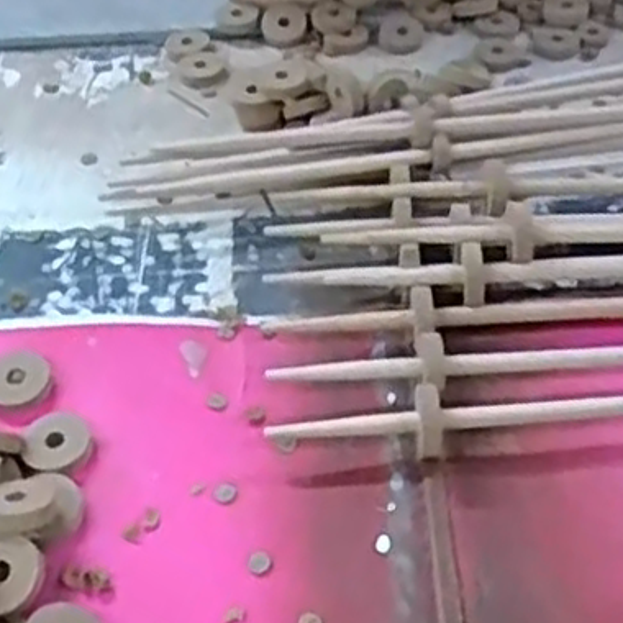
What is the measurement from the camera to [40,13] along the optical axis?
0.852 meters

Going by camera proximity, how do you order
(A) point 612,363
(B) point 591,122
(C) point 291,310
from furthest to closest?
1. (B) point 591,122
2. (C) point 291,310
3. (A) point 612,363

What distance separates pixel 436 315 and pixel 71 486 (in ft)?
0.679

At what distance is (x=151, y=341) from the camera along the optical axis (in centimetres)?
59.9

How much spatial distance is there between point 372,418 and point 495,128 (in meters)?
0.244

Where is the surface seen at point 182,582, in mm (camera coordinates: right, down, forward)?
(-59, 123, 497)

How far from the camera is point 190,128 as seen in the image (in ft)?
2.463

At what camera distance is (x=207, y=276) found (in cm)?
63.6

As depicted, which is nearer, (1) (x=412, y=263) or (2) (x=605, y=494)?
(2) (x=605, y=494)

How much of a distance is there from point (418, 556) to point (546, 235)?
191mm

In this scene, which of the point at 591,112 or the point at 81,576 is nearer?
the point at 81,576

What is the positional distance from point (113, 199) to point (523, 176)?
0.867ft

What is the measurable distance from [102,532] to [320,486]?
107mm

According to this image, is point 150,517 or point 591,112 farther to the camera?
point 591,112

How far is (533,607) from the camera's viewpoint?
48.2 cm

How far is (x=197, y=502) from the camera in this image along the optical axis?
528 mm

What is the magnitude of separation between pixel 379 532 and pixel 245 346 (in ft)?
0.450

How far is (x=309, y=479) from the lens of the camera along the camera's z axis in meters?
0.533

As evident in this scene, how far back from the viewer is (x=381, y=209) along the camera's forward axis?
2.162 feet

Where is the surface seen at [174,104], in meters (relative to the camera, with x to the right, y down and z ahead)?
(-0.101, -0.152, 0.766)

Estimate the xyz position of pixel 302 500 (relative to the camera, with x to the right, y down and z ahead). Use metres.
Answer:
(-0.004, 0.091, 0.524)

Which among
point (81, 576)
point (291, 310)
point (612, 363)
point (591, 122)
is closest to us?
point (81, 576)

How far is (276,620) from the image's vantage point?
0.483 metres
